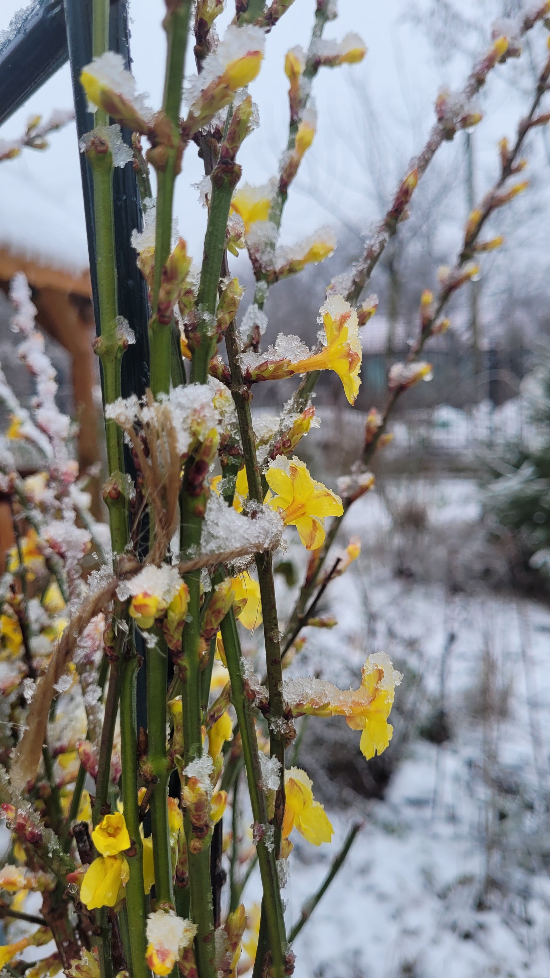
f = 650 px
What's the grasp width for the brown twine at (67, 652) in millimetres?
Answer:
roughly 3 mm
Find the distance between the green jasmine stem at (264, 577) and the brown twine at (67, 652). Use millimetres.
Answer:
roughly 46 mm
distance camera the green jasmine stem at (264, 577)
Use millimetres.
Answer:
roughly 151 mm
